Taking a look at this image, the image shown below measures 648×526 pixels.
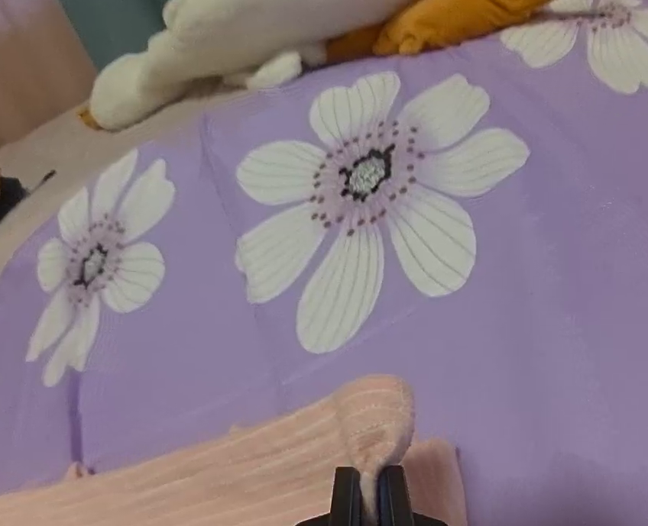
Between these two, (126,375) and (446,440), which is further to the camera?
(126,375)

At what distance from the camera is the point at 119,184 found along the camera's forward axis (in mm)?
478

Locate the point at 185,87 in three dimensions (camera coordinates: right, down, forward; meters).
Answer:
(-0.215, -0.279, 0.679)

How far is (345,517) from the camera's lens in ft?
0.284

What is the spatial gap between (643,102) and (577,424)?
30.3 centimetres

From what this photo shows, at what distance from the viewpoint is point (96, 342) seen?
376 mm

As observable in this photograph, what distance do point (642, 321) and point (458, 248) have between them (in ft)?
0.380

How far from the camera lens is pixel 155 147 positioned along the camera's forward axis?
18.83 inches

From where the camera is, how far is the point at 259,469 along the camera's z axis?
0.140 metres

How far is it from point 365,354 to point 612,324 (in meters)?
0.135

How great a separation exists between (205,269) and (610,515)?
0.322 meters

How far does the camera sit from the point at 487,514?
0.167 meters

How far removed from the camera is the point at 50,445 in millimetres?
315

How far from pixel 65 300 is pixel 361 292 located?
345mm

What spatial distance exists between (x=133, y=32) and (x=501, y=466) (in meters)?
1.262

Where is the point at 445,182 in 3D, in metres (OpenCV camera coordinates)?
(0.081, -0.057, 0.312)

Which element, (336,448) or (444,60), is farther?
(444,60)

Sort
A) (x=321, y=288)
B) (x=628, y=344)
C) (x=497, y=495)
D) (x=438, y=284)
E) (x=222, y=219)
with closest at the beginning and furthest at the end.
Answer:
(x=497, y=495)
(x=628, y=344)
(x=438, y=284)
(x=321, y=288)
(x=222, y=219)

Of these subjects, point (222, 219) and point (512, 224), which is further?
point (222, 219)

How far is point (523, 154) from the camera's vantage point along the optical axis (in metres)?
0.301

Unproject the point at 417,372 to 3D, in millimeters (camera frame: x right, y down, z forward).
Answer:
(48, 56, 235)

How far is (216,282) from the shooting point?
356 mm

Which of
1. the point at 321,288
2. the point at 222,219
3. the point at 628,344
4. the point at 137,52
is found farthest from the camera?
the point at 137,52
